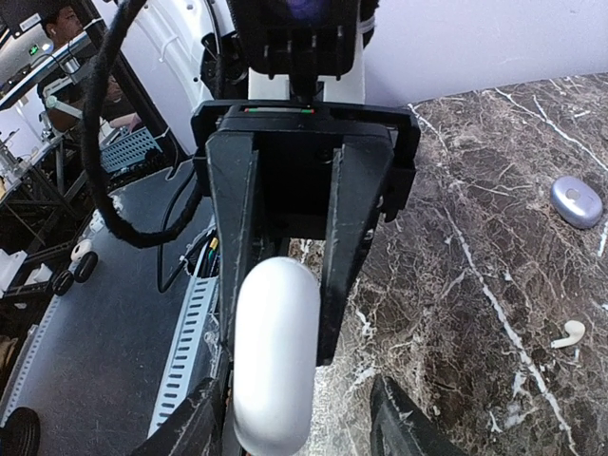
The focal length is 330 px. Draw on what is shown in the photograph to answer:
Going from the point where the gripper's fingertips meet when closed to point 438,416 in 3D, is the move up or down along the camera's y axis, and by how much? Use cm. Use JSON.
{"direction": "down", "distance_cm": 8.4}

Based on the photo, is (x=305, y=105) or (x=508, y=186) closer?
(x=305, y=105)

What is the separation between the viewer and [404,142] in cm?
13.4

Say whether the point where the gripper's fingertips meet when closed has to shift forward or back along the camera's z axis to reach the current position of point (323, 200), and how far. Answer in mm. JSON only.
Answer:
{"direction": "forward", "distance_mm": 50}

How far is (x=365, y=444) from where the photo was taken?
200 millimetres

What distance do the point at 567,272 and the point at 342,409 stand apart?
0.23 metres

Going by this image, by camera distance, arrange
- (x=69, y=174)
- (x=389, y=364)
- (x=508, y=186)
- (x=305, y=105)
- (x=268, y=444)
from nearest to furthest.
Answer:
(x=268, y=444) → (x=305, y=105) → (x=389, y=364) → (x=508, y=186) → (x=69, y=174)

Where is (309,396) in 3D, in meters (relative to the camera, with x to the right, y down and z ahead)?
(0.004, 0.047, 0.083)

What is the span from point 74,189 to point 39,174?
0.47 m

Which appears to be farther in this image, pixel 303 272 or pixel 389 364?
pixel 389 364

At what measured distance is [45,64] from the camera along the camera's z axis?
541 mm

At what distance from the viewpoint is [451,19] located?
0.43 m

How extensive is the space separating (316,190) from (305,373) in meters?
0.08

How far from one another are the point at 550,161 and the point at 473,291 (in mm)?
213

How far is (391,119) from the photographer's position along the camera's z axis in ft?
0.43

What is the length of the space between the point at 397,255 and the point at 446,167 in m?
0.14

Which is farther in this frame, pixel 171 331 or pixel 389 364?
pixel 171 331

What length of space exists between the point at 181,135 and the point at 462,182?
54.7cm

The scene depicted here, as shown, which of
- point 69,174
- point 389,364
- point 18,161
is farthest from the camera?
point 69,174

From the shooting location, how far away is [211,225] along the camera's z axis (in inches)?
18.00

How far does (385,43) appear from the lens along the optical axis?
0.48 meters

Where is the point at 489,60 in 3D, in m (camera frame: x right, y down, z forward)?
(0.357, -0.309, 0.469)

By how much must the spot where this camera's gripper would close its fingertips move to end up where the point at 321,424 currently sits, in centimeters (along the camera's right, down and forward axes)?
(2.0, 10.1, 13.0)

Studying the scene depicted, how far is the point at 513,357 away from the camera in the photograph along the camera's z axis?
0.20 metres

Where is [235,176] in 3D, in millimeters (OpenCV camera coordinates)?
(-21, -18, 112)

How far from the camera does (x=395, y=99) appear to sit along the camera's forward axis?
21.53 inches

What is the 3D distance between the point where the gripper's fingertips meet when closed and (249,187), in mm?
70
